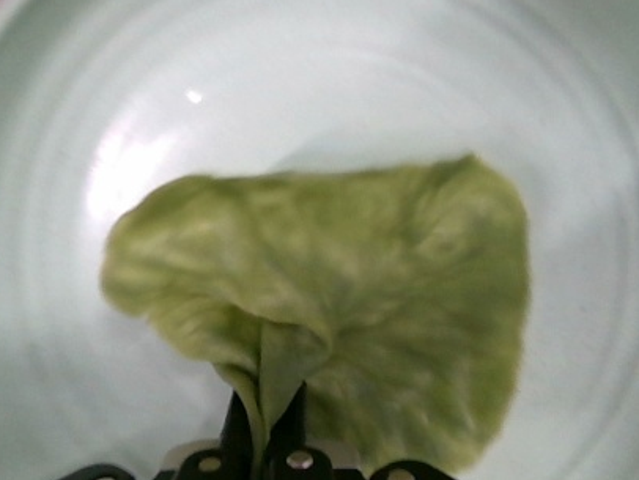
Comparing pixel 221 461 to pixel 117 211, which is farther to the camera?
pixel 117 211

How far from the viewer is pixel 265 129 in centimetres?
15.8

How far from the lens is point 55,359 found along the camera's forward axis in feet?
0.535

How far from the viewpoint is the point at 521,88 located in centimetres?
15.0

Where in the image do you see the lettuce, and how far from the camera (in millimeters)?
(339, 298), 150 millimeters

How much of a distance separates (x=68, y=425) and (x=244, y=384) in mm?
54

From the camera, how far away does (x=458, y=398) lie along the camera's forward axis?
0.154 meters

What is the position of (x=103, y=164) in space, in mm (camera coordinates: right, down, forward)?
(-58, -20, 160)

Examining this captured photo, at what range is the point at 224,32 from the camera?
152mm

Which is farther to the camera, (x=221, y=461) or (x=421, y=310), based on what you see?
(x=421, y=310)

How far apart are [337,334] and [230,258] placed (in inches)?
1.26

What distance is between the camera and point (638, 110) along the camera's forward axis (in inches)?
5.69

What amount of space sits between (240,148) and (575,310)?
0.098 m

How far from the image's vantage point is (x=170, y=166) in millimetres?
161

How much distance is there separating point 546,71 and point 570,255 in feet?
0.158

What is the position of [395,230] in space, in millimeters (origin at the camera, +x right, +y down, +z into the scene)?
(18, -3, 149)

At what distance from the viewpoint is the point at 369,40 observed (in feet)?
0.493

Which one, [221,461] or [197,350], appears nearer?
[221,461]
